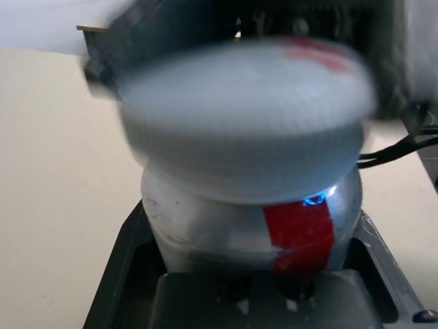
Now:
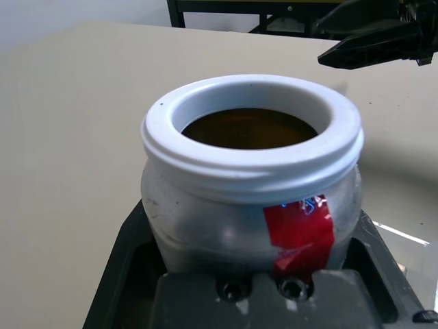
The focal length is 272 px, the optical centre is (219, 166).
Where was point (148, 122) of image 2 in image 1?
moved
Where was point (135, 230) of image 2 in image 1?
on the gripper
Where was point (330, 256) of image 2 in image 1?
on the gripper
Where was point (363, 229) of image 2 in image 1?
on the gripper
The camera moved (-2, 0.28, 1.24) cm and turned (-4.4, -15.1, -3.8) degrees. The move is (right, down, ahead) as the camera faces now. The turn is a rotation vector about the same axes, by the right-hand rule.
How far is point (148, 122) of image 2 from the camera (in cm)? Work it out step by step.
Match in image 1: it moved, so can't triangulate
Depth by eye: about 7.4 cm
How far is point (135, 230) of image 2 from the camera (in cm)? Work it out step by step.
Match in image 1: it moves with the camera, so can't triangulate
Depth by eye: about 8.3 cm
